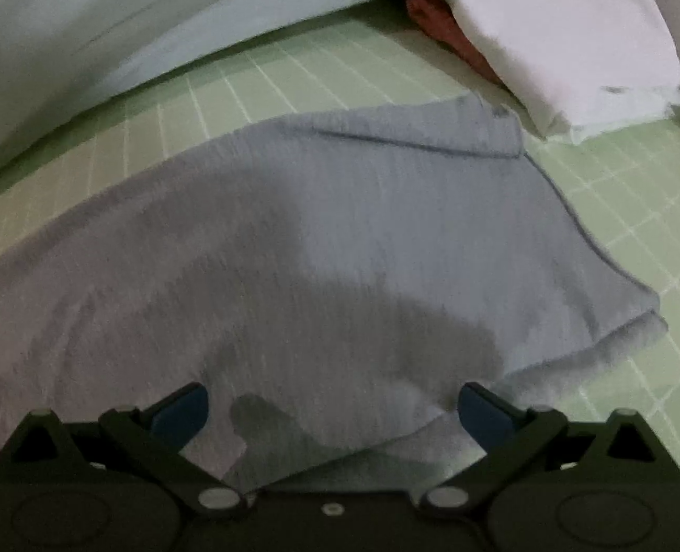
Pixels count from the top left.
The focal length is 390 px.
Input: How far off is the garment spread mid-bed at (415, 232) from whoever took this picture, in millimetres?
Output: About 197 millimetres from the camera.
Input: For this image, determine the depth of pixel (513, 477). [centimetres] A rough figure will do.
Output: 6 centimetres from the camera.
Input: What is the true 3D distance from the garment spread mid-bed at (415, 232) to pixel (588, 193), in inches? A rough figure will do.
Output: About 5 inches.
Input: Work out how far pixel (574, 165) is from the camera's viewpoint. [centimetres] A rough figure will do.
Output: 23 centimetres, roughly.
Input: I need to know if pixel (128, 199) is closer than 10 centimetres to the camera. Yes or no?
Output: No
